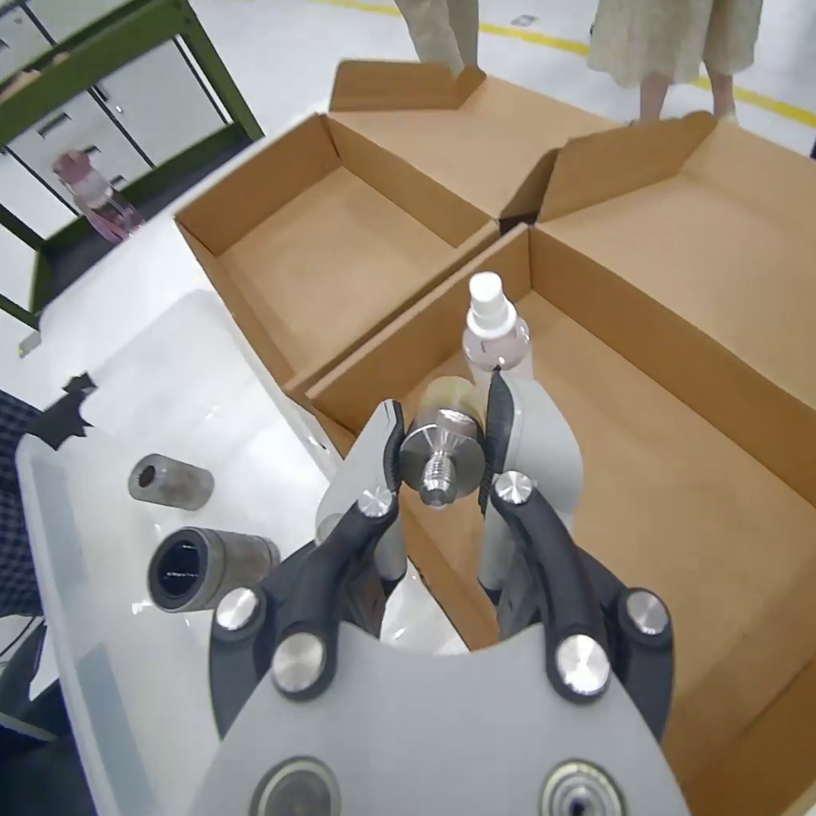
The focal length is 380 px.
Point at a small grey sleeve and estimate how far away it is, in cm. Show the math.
Pixel: (172, 479)
Opposite edges: (165, 506), (177, 460)
Size in pixels = sqrt((177 - 165)**2 + (506 - 460)**2) = 48 px
Real size ~ 3.8 cm
Distance from the camera = focal length * real size / size in pixels = 380 * 3.8 / 48 = 30.1 cm
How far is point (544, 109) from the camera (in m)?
0.458
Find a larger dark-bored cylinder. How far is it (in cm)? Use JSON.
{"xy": [203, 565], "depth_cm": 22.6}
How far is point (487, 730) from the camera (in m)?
0.050
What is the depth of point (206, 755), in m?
0.243
